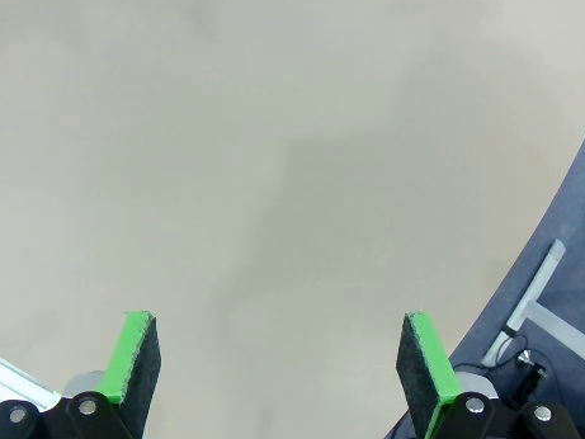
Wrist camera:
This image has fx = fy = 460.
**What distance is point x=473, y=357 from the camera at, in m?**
That's 1.417 metres.

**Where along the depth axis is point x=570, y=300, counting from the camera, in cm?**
Around 145.7 centimetres.

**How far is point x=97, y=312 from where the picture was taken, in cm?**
32.1 centimetres or so.

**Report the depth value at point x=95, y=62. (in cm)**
It's roughly 28.3 centimetres from the lens.

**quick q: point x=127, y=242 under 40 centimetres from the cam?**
Yes.

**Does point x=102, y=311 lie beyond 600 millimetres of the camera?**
No.

